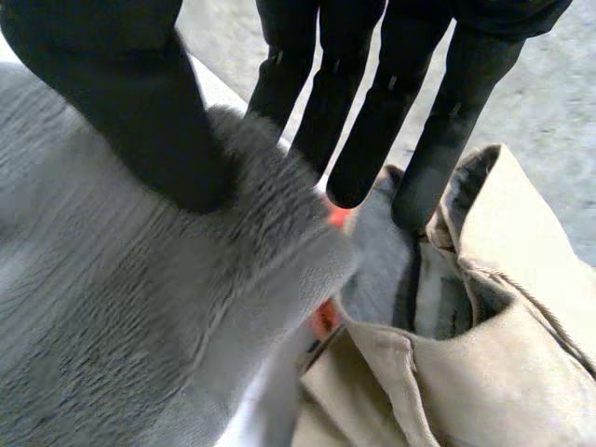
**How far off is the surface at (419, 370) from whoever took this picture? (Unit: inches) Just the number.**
4.1

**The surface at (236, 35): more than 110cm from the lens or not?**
Nope.

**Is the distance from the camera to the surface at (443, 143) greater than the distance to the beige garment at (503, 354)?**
Yep.

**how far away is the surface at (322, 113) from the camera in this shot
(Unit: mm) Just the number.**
135

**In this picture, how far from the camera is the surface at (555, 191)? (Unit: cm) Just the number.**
48.1

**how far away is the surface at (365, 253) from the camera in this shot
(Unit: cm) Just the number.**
18.9

